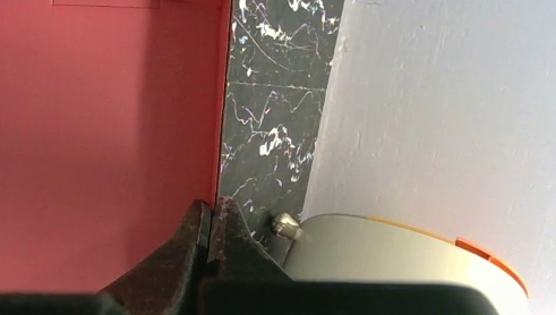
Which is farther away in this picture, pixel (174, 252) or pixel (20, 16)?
pixel (20, 16)

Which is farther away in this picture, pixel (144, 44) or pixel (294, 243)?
pixel (294, 243)

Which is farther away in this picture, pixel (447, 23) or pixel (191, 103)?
pixel (447, 23)

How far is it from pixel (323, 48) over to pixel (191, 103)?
422 millimeters

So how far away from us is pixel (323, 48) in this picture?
550 millimeters

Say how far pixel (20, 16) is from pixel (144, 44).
41 millimeters

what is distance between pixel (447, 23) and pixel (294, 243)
313 millimeters

